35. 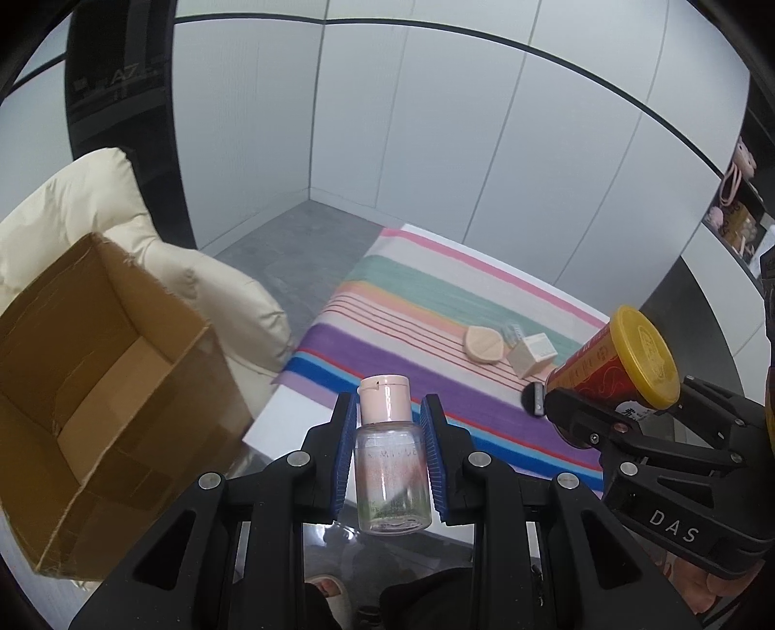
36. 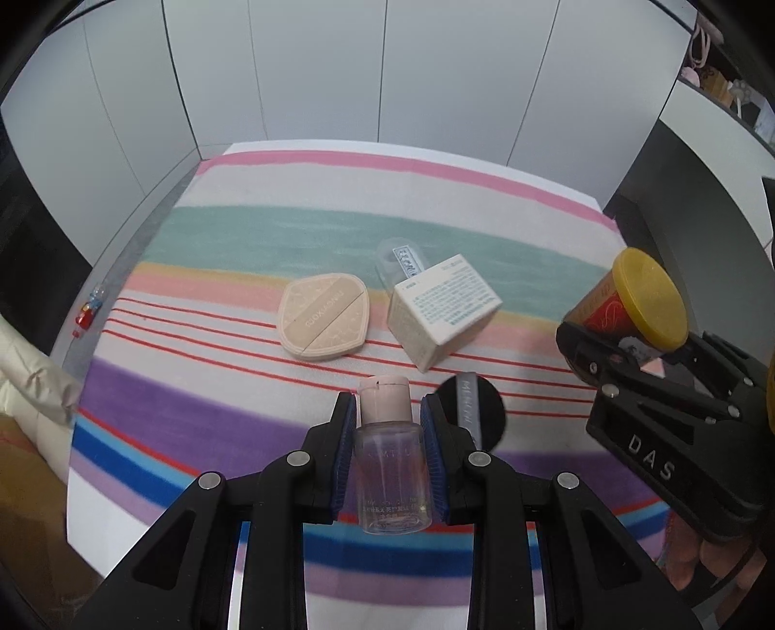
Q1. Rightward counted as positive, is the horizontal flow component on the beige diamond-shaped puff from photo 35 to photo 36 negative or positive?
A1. Negative.

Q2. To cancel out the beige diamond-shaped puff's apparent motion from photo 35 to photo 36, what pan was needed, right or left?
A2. Left.

